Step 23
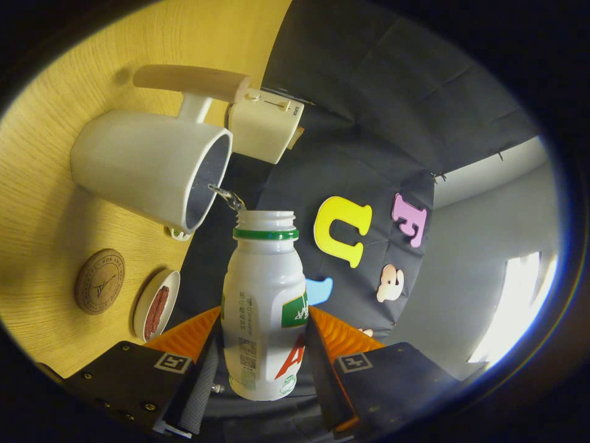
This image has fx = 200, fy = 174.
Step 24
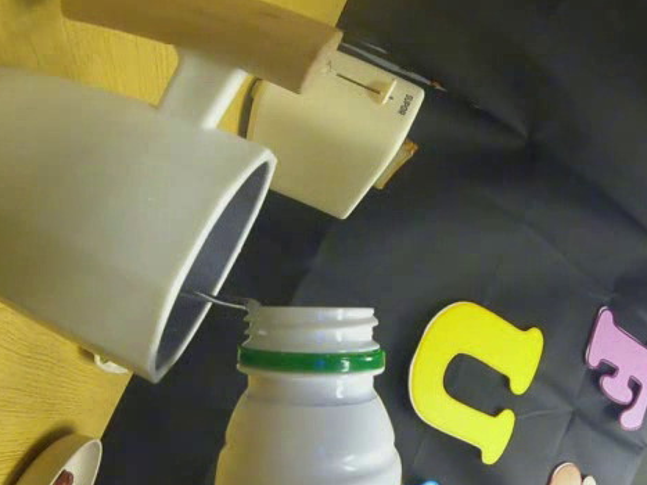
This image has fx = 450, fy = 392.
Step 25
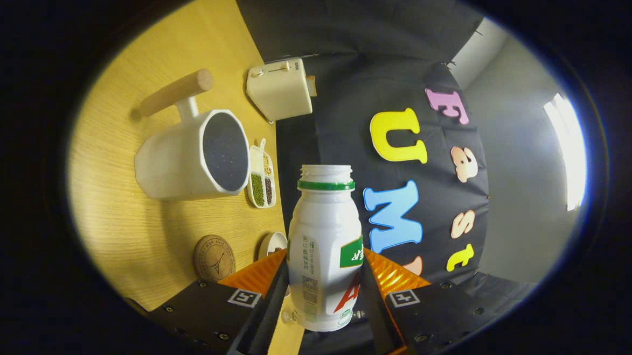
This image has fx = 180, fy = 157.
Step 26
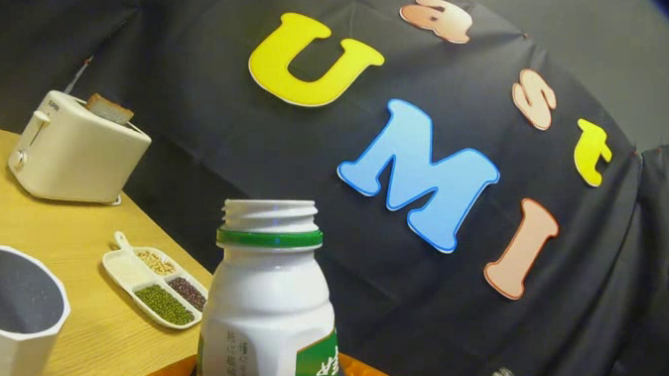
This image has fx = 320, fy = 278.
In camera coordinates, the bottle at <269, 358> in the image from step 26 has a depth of 8.8 cm.
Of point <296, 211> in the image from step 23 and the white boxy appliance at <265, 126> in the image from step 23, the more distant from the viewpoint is point <296, 211> in the image from step 23.
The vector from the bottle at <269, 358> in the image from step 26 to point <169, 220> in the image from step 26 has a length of 77.3 cm.
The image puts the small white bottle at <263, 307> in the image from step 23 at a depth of 9.5 cm.
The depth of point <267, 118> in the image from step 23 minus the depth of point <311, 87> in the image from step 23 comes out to -40.8 cm.
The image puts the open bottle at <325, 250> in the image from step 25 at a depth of 9.6 cm.
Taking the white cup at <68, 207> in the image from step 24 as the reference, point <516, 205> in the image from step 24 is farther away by 92.6 cm.
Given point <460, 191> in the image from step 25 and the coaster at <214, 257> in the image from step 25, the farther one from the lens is point <460, 191> in the image from step 25.
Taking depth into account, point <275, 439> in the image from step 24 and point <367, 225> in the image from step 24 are 81.8 cm apart.
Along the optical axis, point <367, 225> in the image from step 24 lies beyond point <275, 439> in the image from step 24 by 80.6 cm.
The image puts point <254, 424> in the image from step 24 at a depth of 10.0 cm.
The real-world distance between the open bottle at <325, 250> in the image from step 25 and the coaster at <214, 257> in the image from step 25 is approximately 20.2 cm.
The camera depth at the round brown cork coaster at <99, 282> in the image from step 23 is 13.0 cm.
